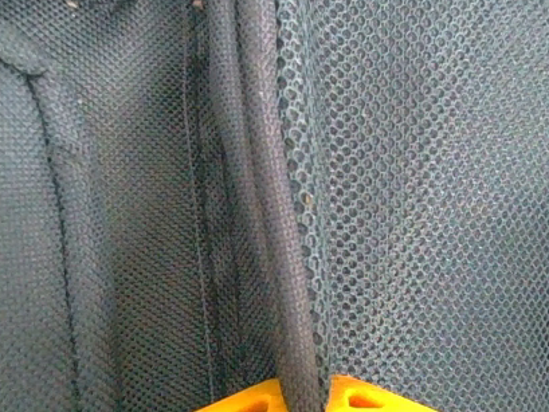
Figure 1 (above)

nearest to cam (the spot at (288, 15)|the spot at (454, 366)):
The spot at (288, 15)
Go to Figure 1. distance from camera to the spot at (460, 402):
4.0 inches
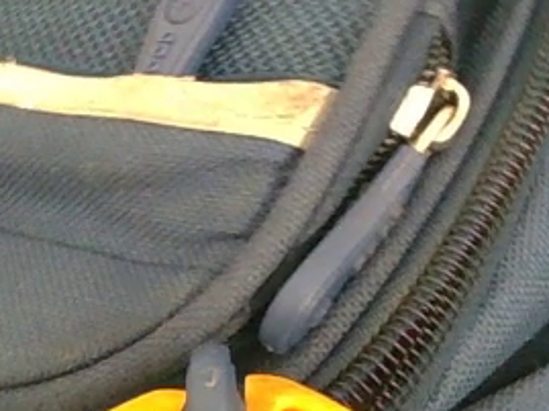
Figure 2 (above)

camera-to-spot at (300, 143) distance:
4.1 inches
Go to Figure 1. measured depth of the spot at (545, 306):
4.3 inches
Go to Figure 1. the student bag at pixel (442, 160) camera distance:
3.8 inches
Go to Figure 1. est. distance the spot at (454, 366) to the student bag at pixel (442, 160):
1.6 inches
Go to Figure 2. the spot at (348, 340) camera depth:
4.4 inches
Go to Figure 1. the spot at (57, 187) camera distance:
3.6 inches
